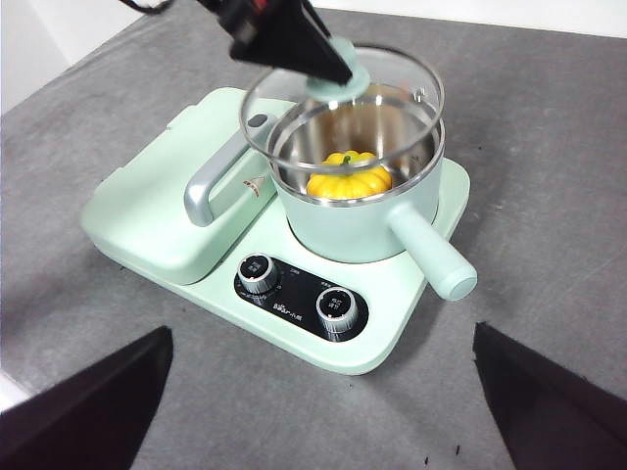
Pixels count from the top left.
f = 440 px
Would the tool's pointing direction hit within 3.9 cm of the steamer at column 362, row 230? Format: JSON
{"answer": false}
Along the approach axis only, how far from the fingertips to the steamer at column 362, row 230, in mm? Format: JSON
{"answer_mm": 238}
